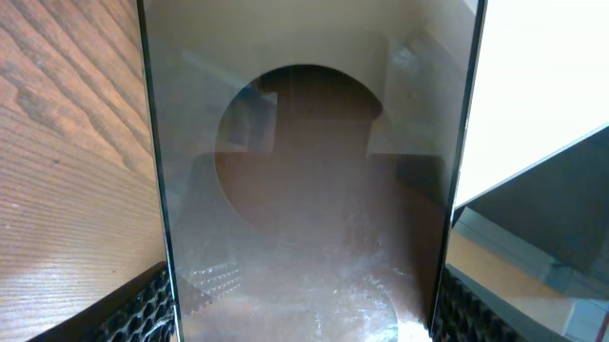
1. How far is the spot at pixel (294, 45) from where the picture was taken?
2.8in.
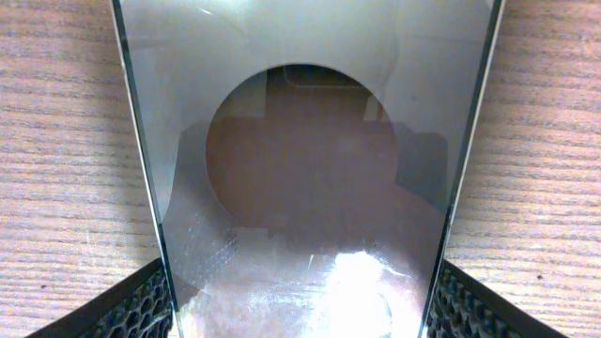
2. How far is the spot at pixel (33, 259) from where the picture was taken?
3.8in.
